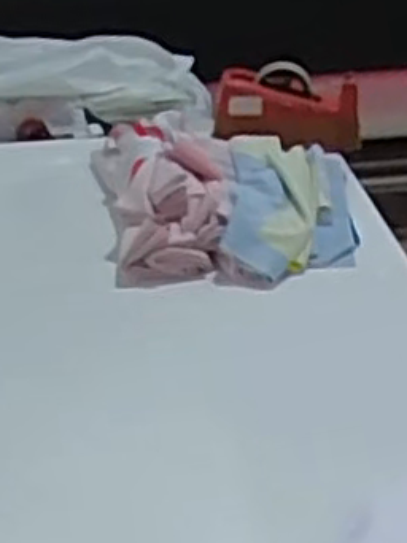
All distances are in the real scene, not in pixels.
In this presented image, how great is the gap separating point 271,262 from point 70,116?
58.3 centimetres

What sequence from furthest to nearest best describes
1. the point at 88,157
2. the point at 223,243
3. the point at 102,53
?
the point at 102,53 > the point at 88,157 > the point at 223,243

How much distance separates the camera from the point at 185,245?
1103mm

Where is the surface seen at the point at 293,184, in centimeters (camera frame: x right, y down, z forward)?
(10.9, -10.4, 126.4)

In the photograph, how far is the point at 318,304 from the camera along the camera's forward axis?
1.13 metres

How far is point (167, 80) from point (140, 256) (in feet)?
1.89

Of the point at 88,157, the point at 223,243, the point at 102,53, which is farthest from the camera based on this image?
the point at 102,53

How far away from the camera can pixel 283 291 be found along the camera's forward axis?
1.11 meters

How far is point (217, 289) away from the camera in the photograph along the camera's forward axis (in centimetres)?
111.1

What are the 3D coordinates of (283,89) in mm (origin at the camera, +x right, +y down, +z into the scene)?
(105, -239, 1384)

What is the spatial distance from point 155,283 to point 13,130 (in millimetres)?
536

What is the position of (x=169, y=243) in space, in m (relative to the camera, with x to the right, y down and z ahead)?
(-0.037, -0.029, 1.102)

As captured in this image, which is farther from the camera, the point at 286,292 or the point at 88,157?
the point at 88,157

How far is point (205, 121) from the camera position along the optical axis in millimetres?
1613

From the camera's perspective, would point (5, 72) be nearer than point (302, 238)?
No

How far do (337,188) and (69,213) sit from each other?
37.0 cm

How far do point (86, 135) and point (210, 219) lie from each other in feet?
1.52

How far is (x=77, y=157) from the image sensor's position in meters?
1.45

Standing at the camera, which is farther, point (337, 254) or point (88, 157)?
point (88, 157)

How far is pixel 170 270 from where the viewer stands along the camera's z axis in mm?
1107

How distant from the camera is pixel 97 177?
134.9 cm

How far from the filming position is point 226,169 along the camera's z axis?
4.073 feet

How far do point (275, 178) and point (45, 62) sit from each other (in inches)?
19.10
